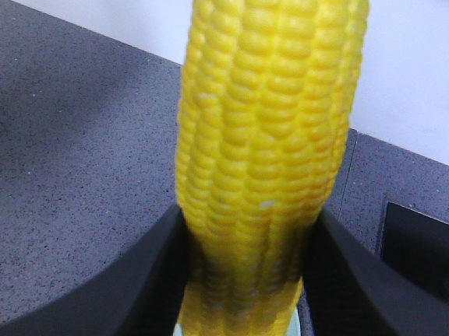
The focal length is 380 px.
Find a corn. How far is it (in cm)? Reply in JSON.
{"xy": [270, 71], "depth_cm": 8.0}
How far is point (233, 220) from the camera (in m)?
0.095
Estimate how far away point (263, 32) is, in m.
0.077
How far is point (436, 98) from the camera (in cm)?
45.7
